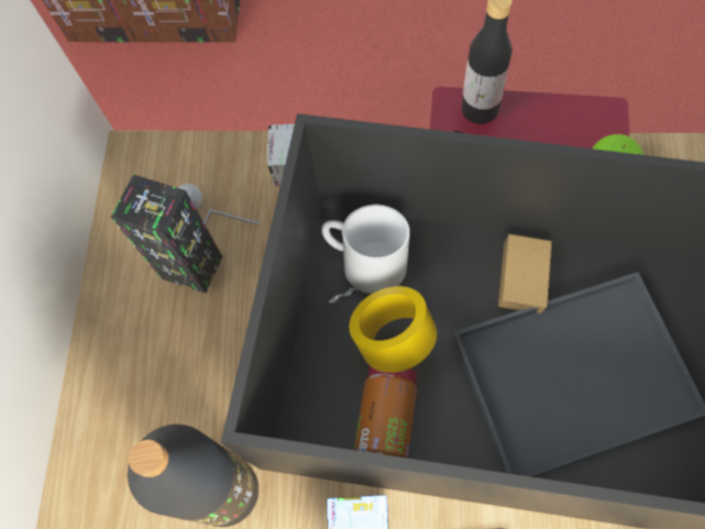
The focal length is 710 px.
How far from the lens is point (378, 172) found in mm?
941

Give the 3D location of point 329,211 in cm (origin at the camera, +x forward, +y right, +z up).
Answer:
(106.0, -3.4, 7.8)

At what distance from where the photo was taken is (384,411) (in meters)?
0.869

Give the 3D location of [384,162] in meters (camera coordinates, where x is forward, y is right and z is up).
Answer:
(0.916, 0.041, 0.132)

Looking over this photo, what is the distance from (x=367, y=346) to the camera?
86.3 cm

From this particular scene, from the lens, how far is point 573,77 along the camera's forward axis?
7.080 ft

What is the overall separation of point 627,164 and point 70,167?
0.740 meters

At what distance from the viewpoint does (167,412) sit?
0.957m

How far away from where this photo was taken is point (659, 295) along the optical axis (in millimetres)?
979

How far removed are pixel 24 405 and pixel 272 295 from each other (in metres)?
0.348

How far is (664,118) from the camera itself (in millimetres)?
2083

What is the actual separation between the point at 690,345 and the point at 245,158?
703 millimetres

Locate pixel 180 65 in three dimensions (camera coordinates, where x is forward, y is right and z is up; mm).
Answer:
(2253, -533, 619)

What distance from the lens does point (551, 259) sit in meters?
1.010

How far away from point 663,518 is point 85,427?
0.725 metres

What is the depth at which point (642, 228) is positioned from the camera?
3.136 ft
